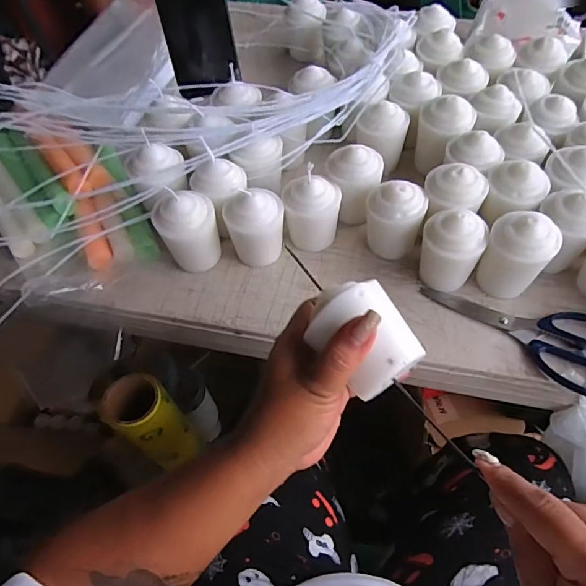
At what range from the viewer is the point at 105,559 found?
0.26 meters

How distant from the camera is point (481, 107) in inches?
20.79

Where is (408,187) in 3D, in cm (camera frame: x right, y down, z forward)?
(10.7, -9.1, 43.6)

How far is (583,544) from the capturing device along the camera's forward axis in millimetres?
183

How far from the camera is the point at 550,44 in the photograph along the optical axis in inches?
22.28

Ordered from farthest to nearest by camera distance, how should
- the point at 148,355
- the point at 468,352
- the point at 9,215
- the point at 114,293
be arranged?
the point at 148,355, the point at 9,215, the point at 114,293, the point at 468,352

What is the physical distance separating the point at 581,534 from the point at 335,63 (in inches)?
22.15

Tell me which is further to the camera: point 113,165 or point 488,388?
point 113,165

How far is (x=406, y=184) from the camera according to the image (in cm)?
43.6

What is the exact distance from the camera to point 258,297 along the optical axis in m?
0.46

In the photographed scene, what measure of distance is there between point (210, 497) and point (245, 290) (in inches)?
9.30

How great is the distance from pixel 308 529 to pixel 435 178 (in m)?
0.39

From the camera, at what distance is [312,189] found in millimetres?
449

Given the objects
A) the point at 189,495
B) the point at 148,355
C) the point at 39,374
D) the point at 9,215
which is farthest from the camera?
the point at 39,374

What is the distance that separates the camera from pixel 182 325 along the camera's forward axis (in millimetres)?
450

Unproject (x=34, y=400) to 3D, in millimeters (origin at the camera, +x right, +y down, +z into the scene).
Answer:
(-631, 270, 1069)

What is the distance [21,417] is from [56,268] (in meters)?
0.77

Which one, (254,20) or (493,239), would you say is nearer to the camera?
(493,239)

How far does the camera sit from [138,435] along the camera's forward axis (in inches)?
27.05

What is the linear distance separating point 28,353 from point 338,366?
104.6 cm

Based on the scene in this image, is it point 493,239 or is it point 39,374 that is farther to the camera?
point 39,374

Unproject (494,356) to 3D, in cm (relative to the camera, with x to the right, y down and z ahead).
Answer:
(18.6, 6.1, 40.2)

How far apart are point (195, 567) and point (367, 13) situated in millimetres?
657
